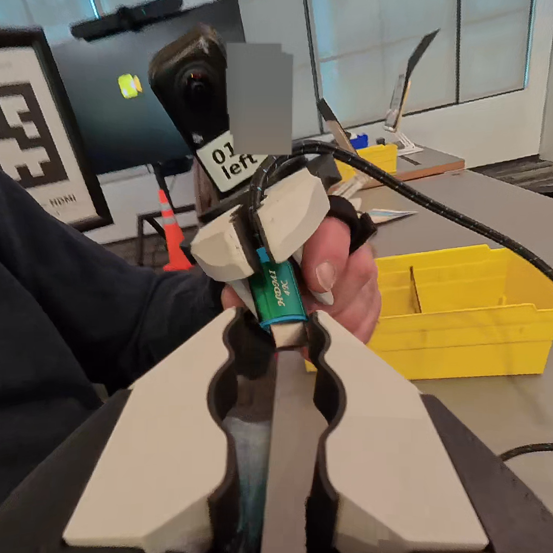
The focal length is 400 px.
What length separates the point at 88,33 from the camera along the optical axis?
3.497 meters

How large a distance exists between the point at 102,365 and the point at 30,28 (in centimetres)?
59.3

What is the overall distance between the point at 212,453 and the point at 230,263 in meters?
0.081

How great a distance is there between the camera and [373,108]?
5099mm

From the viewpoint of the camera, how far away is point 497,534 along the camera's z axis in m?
0.057

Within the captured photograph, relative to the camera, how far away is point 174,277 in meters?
0.442

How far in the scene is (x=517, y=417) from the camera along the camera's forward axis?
15.94 inches

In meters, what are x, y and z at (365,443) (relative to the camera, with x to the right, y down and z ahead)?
(0.018, 0.035, 0.075)

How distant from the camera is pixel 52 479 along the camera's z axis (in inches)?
2.59

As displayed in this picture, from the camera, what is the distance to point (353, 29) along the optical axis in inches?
192.36

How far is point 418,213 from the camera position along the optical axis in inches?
51.24

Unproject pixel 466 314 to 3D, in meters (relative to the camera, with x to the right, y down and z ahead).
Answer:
(0.212, 0.048, 0.444)

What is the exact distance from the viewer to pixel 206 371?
0.097 meters

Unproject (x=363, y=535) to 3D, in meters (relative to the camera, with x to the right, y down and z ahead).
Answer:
(0.015, 0.044, 0.060)
